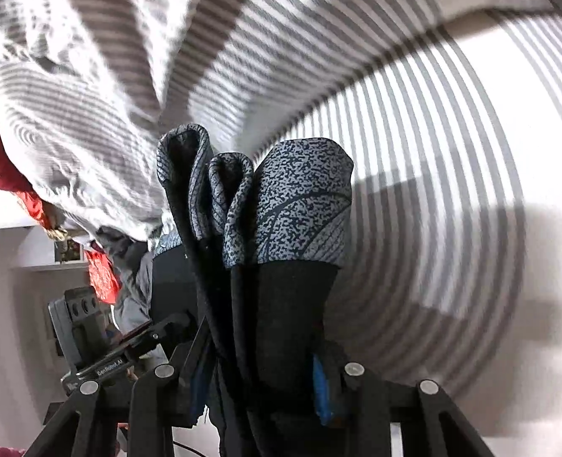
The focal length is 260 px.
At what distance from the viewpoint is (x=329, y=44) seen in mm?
184

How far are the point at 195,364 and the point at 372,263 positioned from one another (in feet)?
0.492

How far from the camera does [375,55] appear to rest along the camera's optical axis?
0.590ft

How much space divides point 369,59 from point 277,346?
232 mm

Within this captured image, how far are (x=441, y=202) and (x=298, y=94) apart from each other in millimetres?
176

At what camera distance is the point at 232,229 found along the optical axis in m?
0.093

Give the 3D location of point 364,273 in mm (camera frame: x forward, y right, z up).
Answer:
(193, 65, -33)

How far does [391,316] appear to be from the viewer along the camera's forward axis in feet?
0.582

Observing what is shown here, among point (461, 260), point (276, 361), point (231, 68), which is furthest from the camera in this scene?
point (231, 68)

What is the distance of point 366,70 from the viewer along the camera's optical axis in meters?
0.187

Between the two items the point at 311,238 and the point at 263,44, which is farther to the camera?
the point at 263,44

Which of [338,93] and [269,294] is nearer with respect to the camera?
[269,294]

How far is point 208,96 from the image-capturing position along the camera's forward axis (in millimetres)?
234

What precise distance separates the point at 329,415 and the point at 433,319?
0.134 metres

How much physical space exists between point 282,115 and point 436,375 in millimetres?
293

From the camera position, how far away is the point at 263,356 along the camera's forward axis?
0.305ft

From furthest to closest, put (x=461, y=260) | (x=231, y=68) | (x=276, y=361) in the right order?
(x=231, y=68) > (x=461, y=260) > (x=276, y=361)

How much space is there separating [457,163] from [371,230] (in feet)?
0.274

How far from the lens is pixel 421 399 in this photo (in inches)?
2.31

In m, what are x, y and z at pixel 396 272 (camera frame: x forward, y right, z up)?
(0.175, 0.084, -0.030)

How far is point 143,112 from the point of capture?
240 mm

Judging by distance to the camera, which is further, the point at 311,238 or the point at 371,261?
the point at 371,261

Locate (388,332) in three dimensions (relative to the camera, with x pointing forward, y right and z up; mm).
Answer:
(178, 85, -77)
